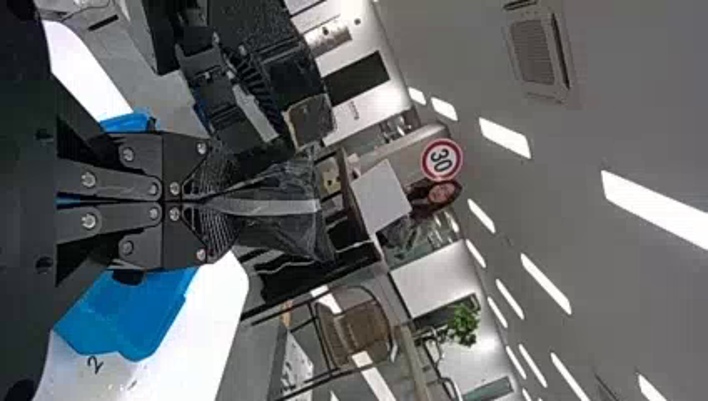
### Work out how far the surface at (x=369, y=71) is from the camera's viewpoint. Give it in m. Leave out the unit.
7.40

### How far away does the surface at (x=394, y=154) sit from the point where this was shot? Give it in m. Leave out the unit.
6.53

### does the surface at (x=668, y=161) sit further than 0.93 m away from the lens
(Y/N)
Y

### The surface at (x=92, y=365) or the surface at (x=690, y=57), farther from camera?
surface at (x=690, y=57)

